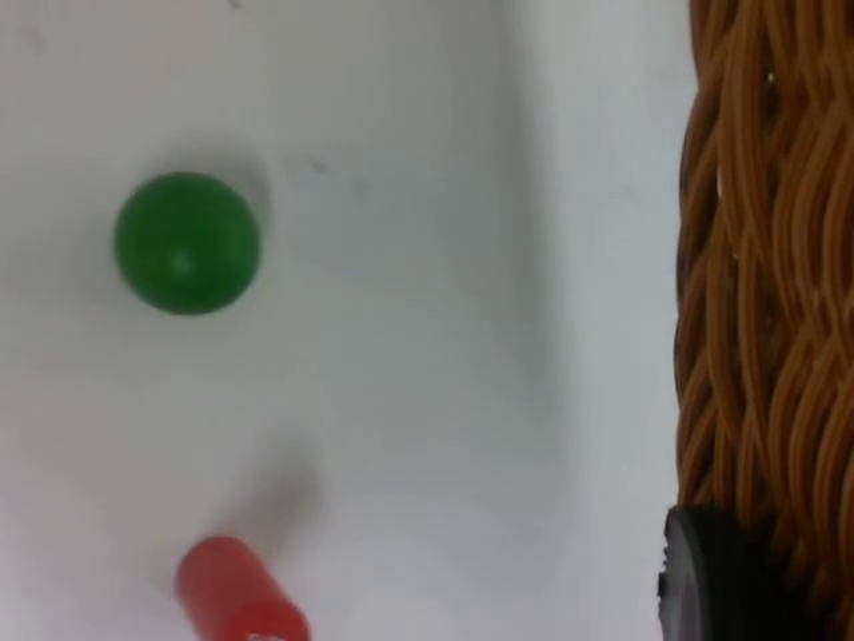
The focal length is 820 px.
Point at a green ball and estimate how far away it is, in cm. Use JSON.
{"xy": [184, 245], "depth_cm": 24.6}
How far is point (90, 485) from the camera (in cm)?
27.3
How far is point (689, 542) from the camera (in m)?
0.10
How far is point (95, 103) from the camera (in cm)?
26.7
